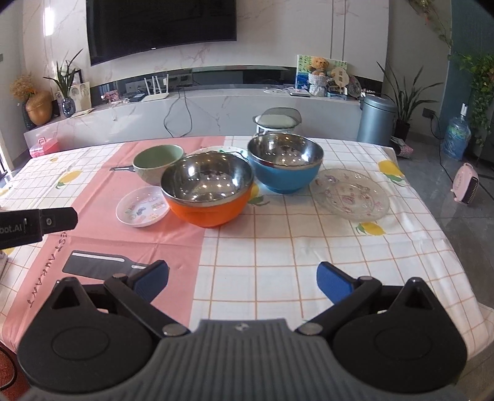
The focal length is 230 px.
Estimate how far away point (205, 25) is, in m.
1.161
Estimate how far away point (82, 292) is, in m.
0.066
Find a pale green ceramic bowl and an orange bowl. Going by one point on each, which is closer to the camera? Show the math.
Pale green ceramic bowl: pixel (165, 155), depth ≈ 41.6 cm
Orange bowl: pixel (211, 216), depth ≈ 27.6 cm
Comparison: 27.6 < 41.6
Closer to the camera: orange bowl
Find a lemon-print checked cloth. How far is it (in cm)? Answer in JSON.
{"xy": [258, 263], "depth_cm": 26.9}
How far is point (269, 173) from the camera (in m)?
0.329
